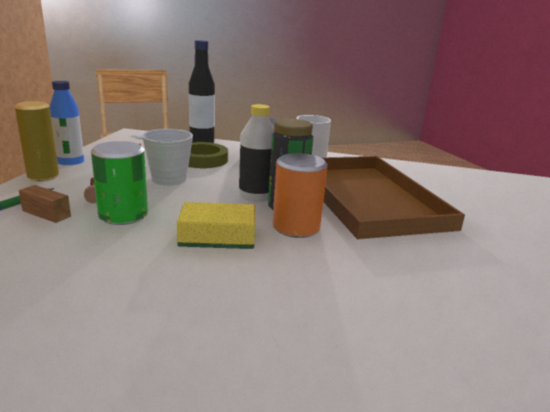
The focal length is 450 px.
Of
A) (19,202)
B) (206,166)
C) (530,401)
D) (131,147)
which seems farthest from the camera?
(206,166)

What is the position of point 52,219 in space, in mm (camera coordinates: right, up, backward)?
(-328, -20, -663)

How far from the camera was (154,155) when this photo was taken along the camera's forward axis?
79.4cm

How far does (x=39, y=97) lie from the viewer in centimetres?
112.8

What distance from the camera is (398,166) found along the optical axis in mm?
1010

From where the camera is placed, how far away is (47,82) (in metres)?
1.151

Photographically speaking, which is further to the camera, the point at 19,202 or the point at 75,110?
the point at 75,110

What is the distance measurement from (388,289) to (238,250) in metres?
0.207

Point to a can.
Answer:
(299, 194)

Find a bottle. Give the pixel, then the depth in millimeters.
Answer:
(201, 97), 1024 millimeters

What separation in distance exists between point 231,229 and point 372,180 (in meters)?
0.395

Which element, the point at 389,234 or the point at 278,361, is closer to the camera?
the point at 278,361

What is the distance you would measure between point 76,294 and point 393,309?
14.23 inches

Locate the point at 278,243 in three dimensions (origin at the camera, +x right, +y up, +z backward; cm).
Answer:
(0.6, -5.4, -64.7)

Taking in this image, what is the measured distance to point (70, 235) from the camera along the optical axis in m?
0.632

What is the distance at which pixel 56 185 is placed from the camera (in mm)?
792

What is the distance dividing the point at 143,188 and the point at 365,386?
428 millimetres

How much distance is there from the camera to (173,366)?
0.417m

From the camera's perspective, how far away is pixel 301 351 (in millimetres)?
446

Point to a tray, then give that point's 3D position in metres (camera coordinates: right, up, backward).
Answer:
(384, 200), at (0.198, 0.010, -0.811)
